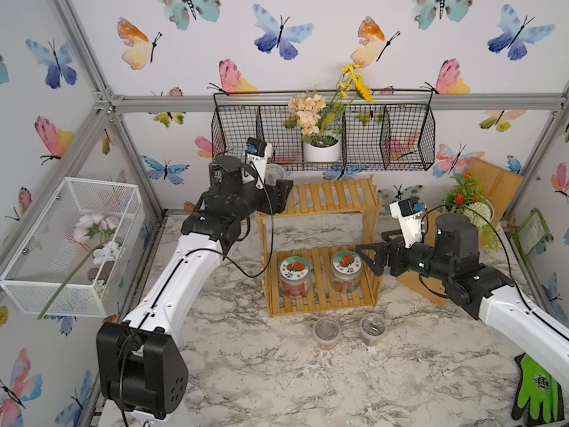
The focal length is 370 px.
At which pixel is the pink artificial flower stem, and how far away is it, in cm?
(93, 230), 75.9 cm
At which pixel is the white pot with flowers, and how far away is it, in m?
(317, 120), 0.844 m
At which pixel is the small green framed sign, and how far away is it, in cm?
(530, 236), 115.1 cm
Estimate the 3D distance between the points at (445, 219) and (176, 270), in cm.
44.8
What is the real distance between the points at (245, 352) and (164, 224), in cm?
55.0
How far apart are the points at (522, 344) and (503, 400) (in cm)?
41.5
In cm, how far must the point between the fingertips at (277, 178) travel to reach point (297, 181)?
4.4
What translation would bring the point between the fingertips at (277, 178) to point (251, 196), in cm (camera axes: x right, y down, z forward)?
-3.9, 5.7, -12.0
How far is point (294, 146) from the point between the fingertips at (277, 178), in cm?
15.0
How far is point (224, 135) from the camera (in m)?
1.013
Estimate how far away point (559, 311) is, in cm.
102.3
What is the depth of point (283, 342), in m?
0.945
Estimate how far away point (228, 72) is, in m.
0.920
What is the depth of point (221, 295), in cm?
103.4
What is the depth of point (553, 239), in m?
1.049
